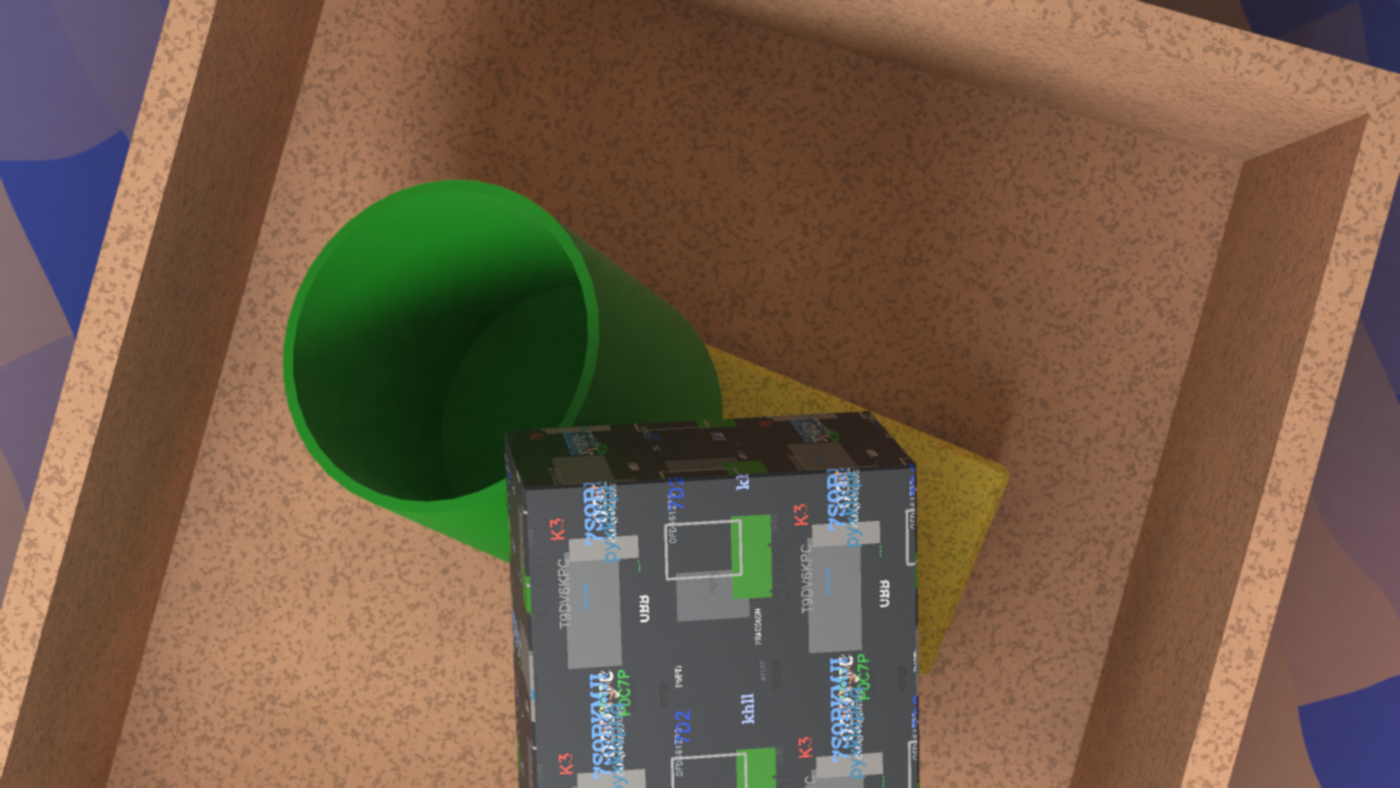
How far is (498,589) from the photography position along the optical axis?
35.35 inches

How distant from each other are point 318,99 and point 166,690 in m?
0.183

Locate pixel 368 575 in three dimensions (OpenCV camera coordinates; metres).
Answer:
(-0.099, 0.054, 0.898)

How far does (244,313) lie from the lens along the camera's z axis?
89.7 cm

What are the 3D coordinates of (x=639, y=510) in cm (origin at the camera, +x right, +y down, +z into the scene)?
(-1.4, 2.7, 70.1)

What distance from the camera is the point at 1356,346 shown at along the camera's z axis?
0.901 metres

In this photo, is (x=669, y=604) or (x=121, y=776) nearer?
(x=669, y=604)

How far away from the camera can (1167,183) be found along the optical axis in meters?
0.898

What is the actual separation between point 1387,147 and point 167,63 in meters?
0.298

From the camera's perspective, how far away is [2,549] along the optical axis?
2.954 feet

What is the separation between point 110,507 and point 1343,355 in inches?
12.43

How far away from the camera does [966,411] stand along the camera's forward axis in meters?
0.898

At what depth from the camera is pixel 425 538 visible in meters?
0.898

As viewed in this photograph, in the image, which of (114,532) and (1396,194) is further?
(1396,194)

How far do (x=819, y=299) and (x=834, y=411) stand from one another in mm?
47

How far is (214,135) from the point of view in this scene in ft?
2.549

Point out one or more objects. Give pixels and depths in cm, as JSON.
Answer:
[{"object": "mug", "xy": [473, 351], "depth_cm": 88.1}]

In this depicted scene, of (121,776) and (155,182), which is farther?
(121,776)
